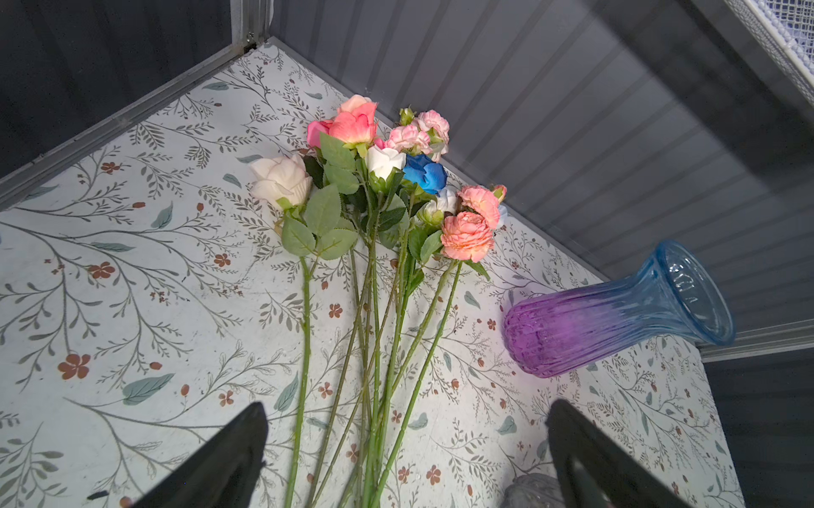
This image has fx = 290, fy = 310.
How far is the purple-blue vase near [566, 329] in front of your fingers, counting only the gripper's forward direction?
20.9 cm ahead.
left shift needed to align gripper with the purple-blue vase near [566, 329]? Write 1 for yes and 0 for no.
0
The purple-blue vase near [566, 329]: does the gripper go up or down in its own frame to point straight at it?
Move down.
